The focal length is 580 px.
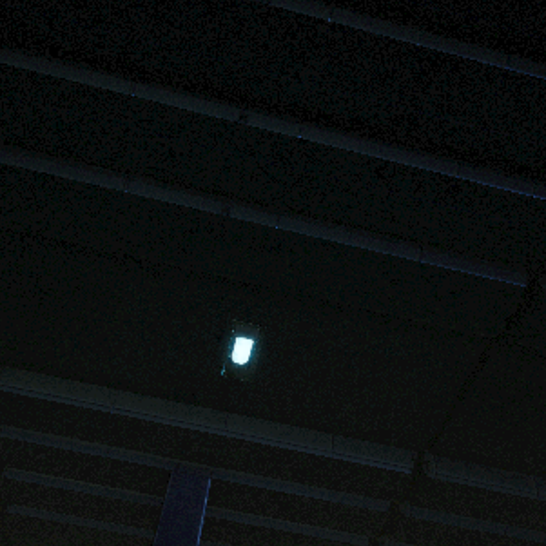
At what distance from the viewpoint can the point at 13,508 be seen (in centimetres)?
887

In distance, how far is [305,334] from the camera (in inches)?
269

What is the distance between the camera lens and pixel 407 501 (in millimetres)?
8352

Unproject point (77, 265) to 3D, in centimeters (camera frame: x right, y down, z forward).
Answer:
(-219, -4, 655)

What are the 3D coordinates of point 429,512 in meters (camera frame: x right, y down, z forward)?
(2.33, 3.61, 8.27)

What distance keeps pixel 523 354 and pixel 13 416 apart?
259 inches

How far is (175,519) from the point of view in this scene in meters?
7.31

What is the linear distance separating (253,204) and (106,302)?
7.13ft

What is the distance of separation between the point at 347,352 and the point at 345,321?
0.46 metres

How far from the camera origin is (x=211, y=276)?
650 centimetres

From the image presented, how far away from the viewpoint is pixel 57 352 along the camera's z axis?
23.8 feet

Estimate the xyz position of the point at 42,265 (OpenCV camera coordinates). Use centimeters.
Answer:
(-259, -4, 658)

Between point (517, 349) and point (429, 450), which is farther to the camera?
point (429, 450)

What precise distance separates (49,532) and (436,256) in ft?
25.0

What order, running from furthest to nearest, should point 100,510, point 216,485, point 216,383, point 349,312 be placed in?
point 100,510 → point 216,485 → point 216,383 → point 349,312

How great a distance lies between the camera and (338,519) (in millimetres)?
8380

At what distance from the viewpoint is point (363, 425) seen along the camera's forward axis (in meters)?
7.58

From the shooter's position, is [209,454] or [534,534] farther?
[534,534]

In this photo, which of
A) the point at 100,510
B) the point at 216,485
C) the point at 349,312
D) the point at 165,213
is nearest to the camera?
the point at 165,213

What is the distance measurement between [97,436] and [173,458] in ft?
3.56

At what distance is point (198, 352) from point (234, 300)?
94cm

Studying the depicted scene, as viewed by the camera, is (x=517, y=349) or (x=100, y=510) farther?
(x=100, y=510)

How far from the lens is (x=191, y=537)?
7142 millimetres
